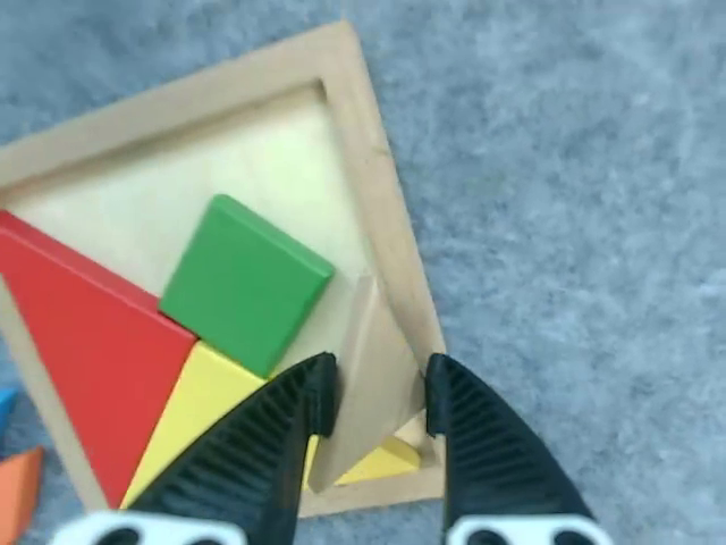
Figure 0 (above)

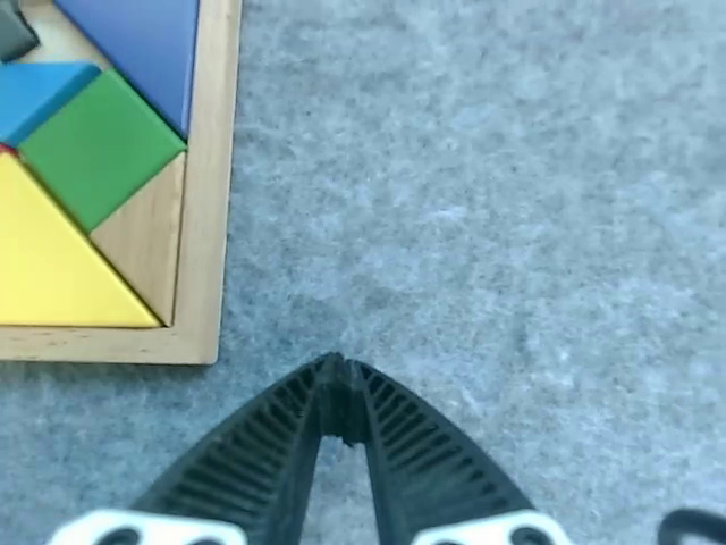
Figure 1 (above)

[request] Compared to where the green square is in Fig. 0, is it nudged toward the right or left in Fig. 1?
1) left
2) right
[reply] 1)
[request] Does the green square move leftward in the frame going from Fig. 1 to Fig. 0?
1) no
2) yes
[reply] 1)
